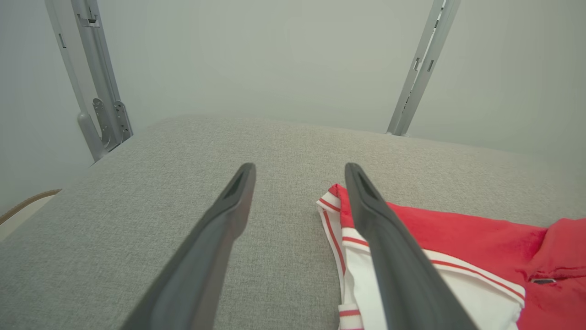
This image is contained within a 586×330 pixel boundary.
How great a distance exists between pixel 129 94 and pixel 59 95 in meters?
0.214

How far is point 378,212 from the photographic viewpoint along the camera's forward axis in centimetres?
7.6

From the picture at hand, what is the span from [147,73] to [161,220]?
0.690m

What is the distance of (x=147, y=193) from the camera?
26.2cm

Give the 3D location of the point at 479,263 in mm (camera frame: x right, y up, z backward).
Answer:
(167, -95, -194)

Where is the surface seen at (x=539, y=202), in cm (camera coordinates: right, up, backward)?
(37.9, -7.0, -32.5)

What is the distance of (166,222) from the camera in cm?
23.0

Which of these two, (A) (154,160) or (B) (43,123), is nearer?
(A) (154,160)

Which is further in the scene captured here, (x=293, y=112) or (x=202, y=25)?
(x=293, y=112)

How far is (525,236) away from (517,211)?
0.313 feet

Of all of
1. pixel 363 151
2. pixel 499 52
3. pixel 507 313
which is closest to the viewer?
pixel 507 313

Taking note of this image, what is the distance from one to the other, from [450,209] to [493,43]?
2.263 ft

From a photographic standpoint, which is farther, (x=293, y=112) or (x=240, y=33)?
(x=293, y=112)

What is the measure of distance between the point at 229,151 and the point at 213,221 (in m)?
0.286

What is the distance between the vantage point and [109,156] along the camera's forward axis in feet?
1.109

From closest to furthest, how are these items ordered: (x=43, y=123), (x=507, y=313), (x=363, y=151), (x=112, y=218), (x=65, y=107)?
(x=507, y=313) → (x=112, y=218) → (x=363, y=151) → (x=43, y=123) → (x=65, y=107)

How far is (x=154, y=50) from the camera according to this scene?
685 mm

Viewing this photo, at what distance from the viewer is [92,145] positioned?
0.700 metres

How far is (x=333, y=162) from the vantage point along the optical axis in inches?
13.75

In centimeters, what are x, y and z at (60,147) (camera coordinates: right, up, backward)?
(-63.9, 2.7, -58.7)

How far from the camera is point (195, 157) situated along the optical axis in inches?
12.96

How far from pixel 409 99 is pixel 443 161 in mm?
438

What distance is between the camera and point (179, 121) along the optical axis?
1.457 feet
